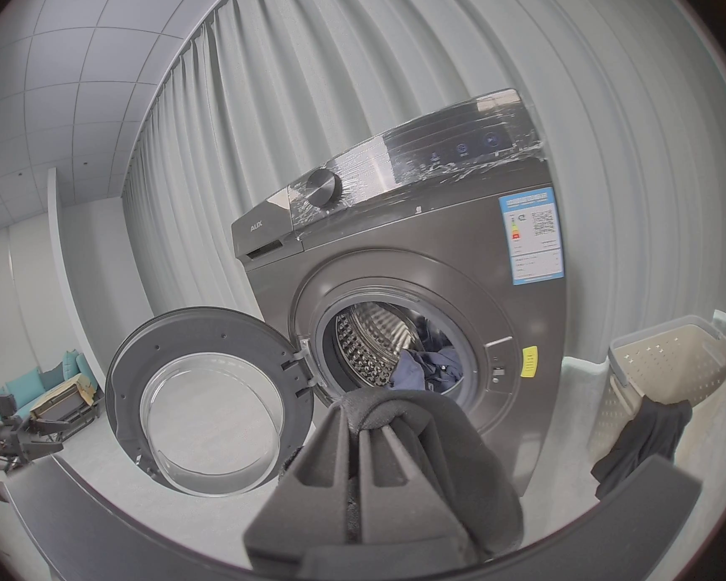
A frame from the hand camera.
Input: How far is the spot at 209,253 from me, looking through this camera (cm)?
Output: around 131.3 centimeters
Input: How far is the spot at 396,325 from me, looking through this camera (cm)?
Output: around 70.1 centimeters
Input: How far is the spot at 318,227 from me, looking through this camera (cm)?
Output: around 33.7 centimeters
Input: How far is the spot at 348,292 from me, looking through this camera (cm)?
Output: around 36.9 centimeters
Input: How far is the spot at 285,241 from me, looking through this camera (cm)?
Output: around 37.7 centimeters
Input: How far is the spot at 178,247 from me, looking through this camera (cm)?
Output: around 156.3 centimeters
